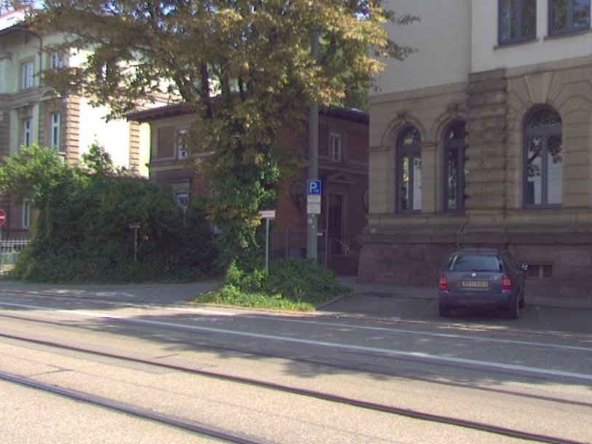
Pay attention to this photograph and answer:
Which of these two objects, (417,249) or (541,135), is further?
(417,249)

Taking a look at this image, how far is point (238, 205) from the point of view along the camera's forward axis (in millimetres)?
19337

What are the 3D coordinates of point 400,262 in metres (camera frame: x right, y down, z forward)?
(3.51, 1.33, 24.01)

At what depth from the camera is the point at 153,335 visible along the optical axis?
448 inches

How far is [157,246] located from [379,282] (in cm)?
876

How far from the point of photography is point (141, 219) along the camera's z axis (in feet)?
85.8

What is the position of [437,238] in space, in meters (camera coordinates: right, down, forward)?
(4.58, 0.52, 22.96)

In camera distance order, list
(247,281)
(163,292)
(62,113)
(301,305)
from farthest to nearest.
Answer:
(62,113), (163,292), (247,281), (301,305)

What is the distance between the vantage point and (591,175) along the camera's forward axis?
1910 cm

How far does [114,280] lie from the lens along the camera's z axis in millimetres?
26682

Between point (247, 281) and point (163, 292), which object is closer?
point (247, 281)

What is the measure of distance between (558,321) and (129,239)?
17283 mm

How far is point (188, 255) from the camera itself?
90.1 feet

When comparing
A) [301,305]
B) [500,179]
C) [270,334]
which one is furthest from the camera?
[500,179]

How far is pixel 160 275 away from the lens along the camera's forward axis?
26774 mm

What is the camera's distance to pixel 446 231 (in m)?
22.9

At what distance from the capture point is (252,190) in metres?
19.5

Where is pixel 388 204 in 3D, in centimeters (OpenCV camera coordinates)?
(325, -60, 2490)

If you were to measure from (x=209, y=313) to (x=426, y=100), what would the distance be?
11753 mm

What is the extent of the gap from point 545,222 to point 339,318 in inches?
312

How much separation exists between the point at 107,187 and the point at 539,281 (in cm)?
1623

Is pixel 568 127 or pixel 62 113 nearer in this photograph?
pixel 568 127

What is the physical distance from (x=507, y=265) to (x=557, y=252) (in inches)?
227
